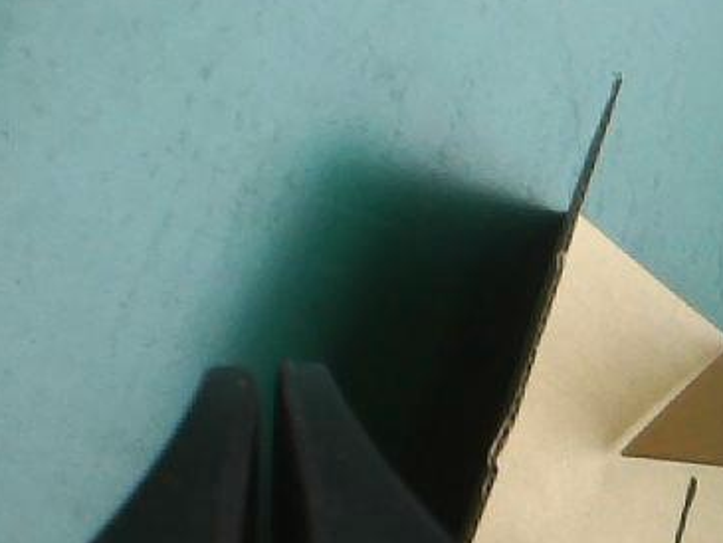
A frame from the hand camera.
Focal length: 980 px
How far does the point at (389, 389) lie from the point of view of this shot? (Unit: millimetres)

I'd estimate 335 mm.

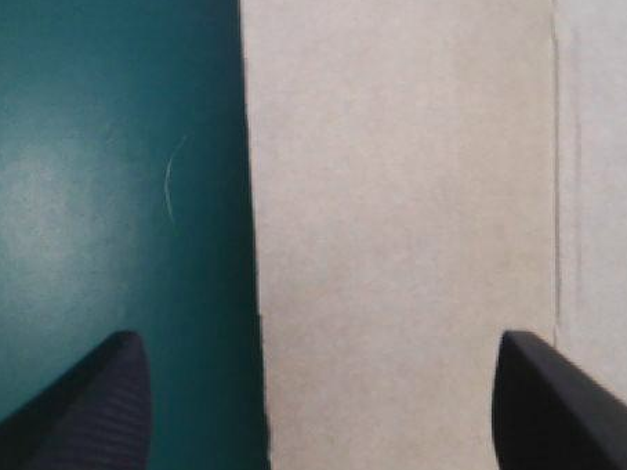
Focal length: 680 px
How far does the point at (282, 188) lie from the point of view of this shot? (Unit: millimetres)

I'd estimate 179 mm.

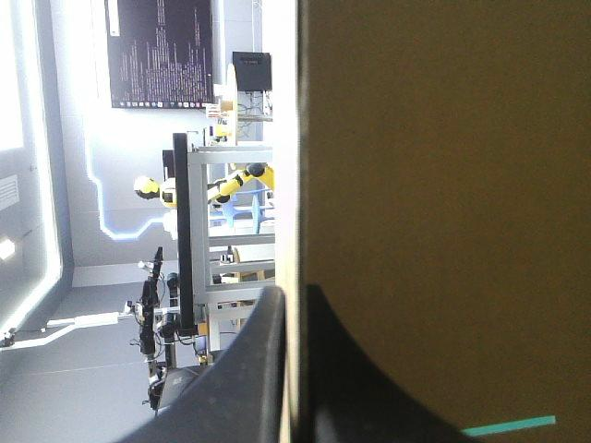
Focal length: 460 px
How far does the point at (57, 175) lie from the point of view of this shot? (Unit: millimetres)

I'd estimate 4814 mm.

